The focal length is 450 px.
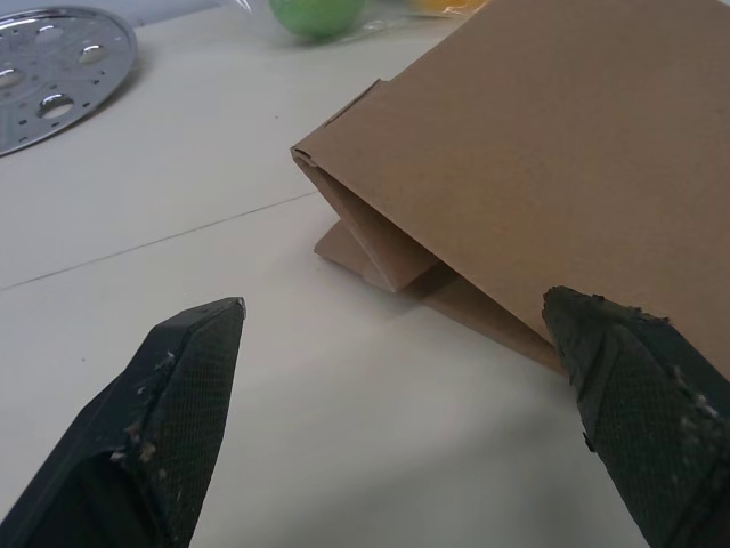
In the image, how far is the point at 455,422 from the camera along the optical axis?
0.148 meters

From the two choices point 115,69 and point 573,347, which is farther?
point 115,69

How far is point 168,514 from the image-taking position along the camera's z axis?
0.208ft

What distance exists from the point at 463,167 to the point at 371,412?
86 mm

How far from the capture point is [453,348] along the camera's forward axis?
6.47 inches

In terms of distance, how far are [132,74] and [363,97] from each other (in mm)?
304

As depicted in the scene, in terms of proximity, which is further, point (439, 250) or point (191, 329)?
point (439, 250)

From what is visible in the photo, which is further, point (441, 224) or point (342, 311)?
point (342, 311)

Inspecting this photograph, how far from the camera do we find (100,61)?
14.16 inches

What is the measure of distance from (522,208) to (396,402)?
0.251 feet

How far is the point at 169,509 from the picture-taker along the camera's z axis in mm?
64

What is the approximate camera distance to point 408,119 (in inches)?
5.58

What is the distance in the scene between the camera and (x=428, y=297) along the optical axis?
0.180 meters

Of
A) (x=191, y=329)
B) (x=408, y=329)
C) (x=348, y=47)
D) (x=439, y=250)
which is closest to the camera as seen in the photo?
(x=191, y=329)

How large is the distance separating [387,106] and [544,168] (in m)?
0.053

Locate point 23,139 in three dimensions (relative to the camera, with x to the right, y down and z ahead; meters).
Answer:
(-0.233, -0.093, 0.303)

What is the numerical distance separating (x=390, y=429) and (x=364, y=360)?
28 millimetres

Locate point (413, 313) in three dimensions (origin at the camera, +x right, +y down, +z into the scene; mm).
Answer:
(19, 15, 177)

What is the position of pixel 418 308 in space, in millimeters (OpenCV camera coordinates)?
(21, 13, 177)

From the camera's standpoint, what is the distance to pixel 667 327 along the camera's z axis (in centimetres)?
7.3

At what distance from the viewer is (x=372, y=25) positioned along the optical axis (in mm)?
361

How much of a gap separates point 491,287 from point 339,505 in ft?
0.259

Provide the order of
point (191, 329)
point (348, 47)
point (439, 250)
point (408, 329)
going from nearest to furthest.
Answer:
point (191, 329), point (439, 250), point (408, 329), point (348, 47)
